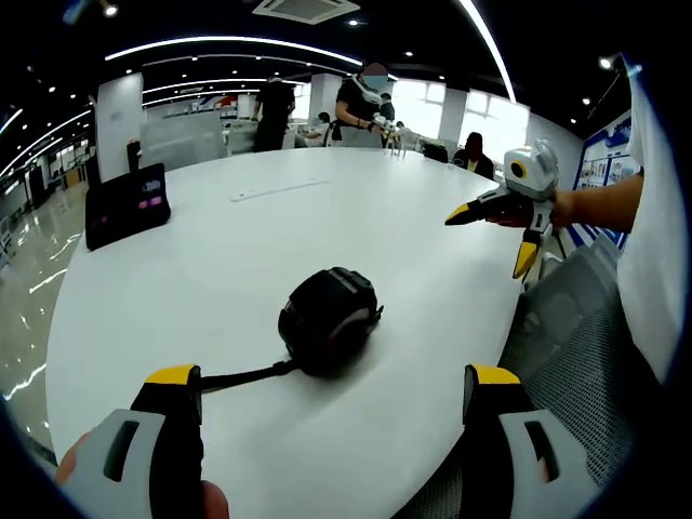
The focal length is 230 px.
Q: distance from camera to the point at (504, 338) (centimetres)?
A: 24.0 centimetres.
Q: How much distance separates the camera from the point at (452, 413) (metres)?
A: 0.166 metres.
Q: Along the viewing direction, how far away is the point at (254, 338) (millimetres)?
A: 220 millimetres.
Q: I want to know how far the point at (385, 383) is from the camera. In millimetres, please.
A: 196 millimetres.
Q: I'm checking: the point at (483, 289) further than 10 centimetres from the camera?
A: Yep.
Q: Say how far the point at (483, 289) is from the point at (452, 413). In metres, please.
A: 0.230 metres.
